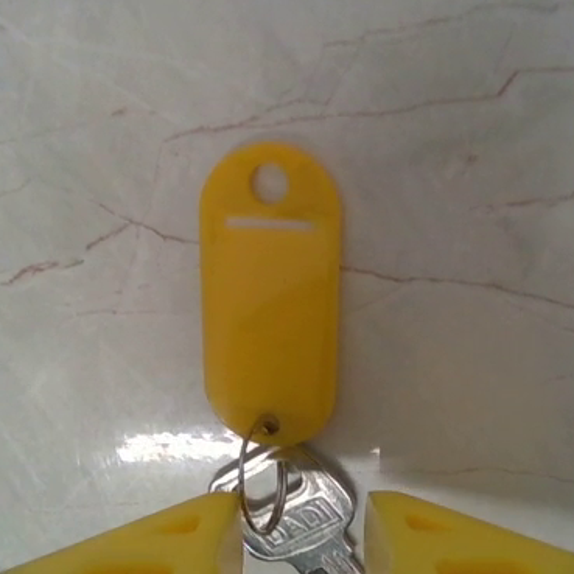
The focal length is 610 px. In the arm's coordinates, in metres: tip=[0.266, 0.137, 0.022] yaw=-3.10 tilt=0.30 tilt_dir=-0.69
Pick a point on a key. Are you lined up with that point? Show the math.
Key: at (330, 529)
Going straight down, the gripper lands at: (317, 478)
Error right in the picture ≈ 0.002 m
Error up in the picture ≈ -0.010 m
Picture right, in the arm's axes = (cos(yaw), sin(yaw)) = (cos(-3.10), sin(-3.10)) = (-0.999, -0.042)
Picture up, in the arm's axes = (-sin(yaw), cos(yaw)) = (0.042, -0.999)
Move = error right * picture right + error up * picture up = 0.002 * (-0.999, -0.042) + (-0.010) * (0.042, -0.999) = (-0.002, 0.010) m
Target = tip + move = (0.266, 0.137) + (-0.002, 0.010) = (0.264, 0.147) m
Distance to move = sqrt((-0.002)^2 + 0.010^2) = 0.010 m
Lined up (within 0.02 m)? 0.010 < 0.02, so yes
